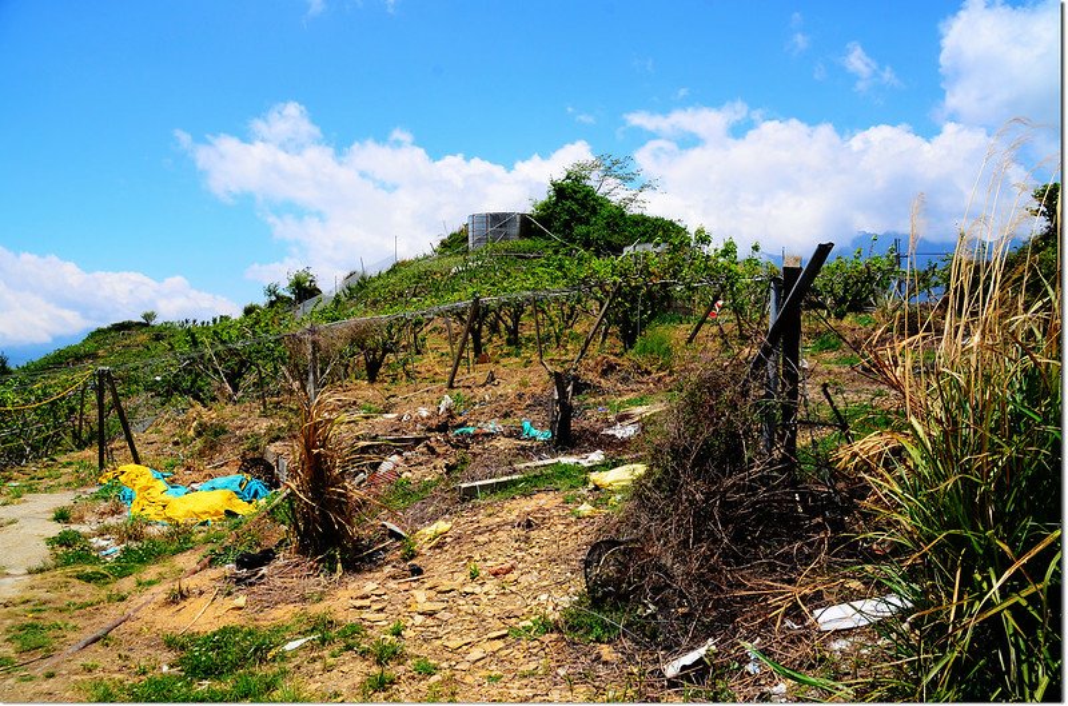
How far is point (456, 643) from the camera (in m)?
4.17
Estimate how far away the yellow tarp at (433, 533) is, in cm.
602.3
